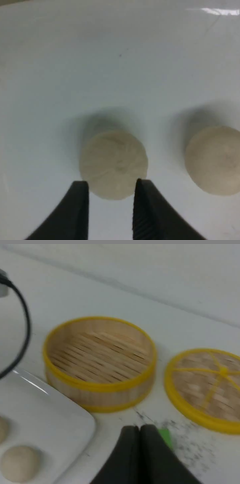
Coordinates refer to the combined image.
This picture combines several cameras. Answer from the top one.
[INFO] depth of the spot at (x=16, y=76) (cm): 23.6
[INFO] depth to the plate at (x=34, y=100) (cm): 23.9
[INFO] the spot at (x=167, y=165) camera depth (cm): 25.8
